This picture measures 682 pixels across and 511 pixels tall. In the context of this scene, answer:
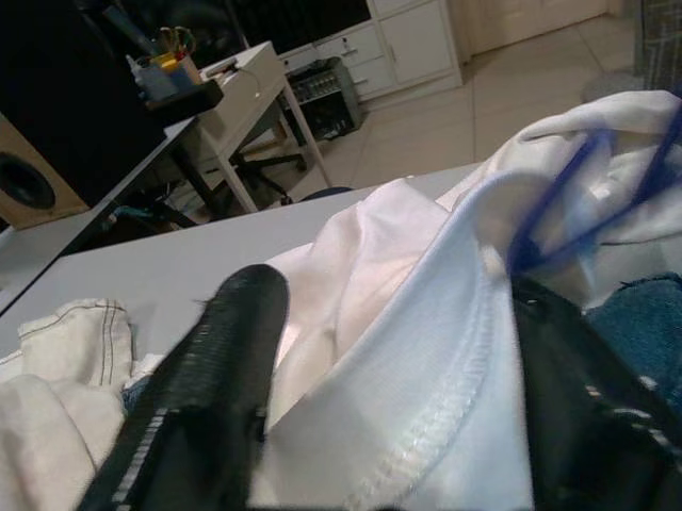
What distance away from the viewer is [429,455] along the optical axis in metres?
0.072

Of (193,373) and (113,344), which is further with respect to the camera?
(113,344)

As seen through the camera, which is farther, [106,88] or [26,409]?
[106,88]

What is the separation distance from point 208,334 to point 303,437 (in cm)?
2.6

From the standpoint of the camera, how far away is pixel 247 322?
0.073m

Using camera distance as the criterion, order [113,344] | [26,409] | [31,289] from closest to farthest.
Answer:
[26,409] → [113,344] → [31,289]

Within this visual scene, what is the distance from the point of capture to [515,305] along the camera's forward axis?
0.077 meters

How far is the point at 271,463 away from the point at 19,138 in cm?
86.2

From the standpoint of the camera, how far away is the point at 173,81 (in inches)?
40.29

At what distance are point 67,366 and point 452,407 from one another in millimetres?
340

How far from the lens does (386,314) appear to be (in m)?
0.078

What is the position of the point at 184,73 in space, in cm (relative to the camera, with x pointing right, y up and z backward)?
(-38.2, 43.8, -102.8)

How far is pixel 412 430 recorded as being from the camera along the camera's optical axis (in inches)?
2.91

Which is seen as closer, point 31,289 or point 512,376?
point 512,376

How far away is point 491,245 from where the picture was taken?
8.7 centimetres

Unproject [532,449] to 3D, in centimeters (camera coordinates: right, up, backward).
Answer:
(3.0, -3.1, -6.8)

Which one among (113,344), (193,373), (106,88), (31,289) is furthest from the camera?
(106,88)

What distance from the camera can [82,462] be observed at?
207mm

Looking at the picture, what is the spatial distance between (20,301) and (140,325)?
30.5 cm

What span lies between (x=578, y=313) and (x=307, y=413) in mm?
50

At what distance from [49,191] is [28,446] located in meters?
0.720

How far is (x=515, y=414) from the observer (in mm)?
70

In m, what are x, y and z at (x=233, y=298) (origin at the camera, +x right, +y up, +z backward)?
(-0.020, -0.008, -0.079)
